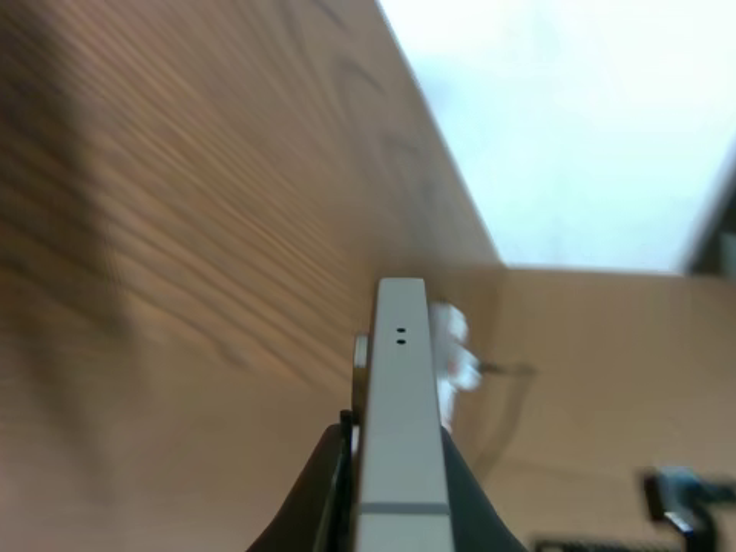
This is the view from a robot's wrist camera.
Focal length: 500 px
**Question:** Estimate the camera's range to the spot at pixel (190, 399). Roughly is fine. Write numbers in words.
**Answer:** two hundred ninety-one millimetres

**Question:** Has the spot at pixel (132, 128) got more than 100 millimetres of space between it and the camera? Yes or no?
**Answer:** yes

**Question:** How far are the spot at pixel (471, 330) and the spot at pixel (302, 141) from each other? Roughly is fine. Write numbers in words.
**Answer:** six hundred twelve millimetres

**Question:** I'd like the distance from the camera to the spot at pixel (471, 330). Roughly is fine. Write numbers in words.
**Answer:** nine hundred three millimetres

